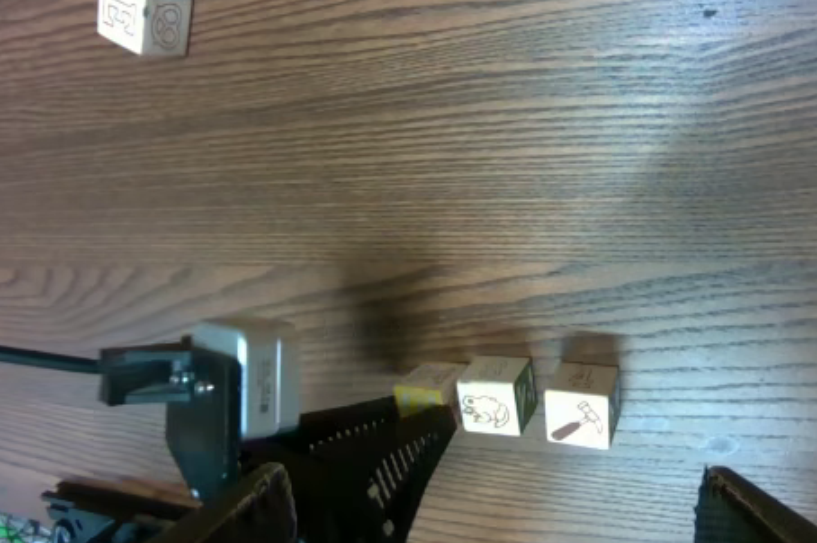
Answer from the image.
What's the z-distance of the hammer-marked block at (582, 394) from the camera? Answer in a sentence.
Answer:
Measured from the camera, the hammer-marked block at (582, 394) is 267 mm away.
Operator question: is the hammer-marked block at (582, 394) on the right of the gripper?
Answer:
yep
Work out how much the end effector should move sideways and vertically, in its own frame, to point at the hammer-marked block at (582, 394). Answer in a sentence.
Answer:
Move the gripper 40 mm to the right and 86 mm down.
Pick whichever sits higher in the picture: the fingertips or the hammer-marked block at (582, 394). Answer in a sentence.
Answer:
In the picture, the hammer-marked block at (582, 394) appears higher than the fingertips.
